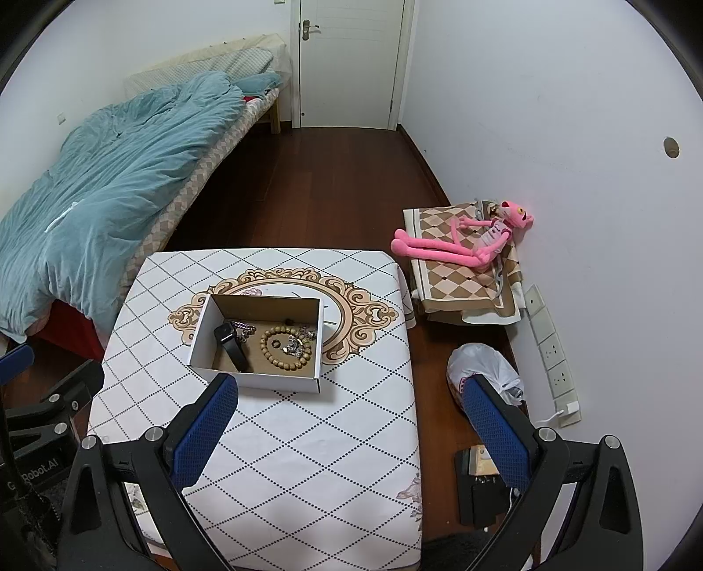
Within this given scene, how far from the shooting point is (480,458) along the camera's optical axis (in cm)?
61.8

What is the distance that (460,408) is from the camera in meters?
0.784

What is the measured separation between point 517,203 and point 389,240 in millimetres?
621

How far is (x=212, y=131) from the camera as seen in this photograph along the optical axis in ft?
2.589

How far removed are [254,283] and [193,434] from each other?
43.9 cm

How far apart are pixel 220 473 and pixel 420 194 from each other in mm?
1605

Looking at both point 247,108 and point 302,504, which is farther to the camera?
point 247,108

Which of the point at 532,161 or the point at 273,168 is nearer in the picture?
the point at 532,161

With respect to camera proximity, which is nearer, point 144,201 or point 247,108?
point 144,201

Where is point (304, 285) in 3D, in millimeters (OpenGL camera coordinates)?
(-82, 23, -487)

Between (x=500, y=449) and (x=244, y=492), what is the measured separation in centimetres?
35.5

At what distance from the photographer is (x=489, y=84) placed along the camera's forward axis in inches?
28.74

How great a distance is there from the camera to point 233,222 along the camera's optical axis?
125.0 centimetres

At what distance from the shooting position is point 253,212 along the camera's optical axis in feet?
4.266

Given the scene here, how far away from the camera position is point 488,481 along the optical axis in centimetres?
61.2

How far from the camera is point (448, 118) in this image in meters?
1.168

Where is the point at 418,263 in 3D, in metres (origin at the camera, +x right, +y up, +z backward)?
(0.225, 0.115, -0.866)

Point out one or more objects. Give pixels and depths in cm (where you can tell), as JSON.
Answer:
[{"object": "folded checkered cloth", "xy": [457, 281], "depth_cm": 81.1}, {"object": "pink plush toy", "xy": [497, 233], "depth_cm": 76.3}, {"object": "white plastic bag", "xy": [479, 369]}, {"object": "small dark ring", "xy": [276, 343]}]
